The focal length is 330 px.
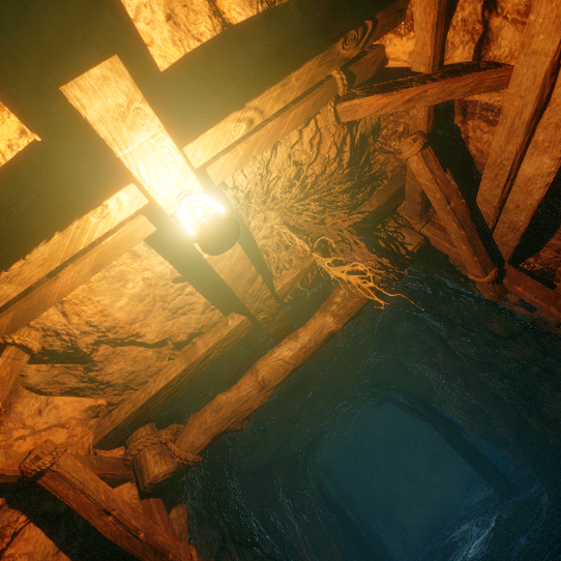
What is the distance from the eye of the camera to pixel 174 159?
6.02 ft

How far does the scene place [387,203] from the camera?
3.76 meters

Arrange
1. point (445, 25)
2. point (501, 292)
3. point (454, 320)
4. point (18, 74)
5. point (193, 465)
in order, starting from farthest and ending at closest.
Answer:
1. point (454, 320)
2. point (193, 465)
3. point (501, 292)
4. point (445, 25)
5. point (18, 74)

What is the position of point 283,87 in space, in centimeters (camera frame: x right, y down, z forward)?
(2, -120, 201)

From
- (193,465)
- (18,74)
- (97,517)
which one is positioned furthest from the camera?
(193,465)

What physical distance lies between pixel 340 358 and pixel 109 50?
6.58 m

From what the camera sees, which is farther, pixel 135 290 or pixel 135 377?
pixel 135 377

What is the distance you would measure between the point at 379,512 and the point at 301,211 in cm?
1554

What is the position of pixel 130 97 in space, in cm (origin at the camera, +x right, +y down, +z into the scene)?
(-69, -85, 153)

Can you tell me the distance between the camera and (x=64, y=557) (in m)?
2.67

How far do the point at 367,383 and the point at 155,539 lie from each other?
27.6 feet

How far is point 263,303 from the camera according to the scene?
10.7 ft

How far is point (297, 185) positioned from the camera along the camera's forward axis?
9.58ft

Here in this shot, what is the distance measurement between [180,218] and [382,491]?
16.4 metres

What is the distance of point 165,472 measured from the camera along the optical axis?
130 inches

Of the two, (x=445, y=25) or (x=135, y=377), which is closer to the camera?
(x=445, y=25)

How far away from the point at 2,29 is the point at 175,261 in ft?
5.71

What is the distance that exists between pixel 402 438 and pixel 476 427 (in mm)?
6621

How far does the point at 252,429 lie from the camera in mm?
6740

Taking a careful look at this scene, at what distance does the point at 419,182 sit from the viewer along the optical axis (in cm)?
305

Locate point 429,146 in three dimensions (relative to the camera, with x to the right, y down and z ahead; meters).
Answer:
(1.33, -1.20, 2.84)

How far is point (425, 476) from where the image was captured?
14.1 m

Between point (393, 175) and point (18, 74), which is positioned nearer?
point (18, 74)
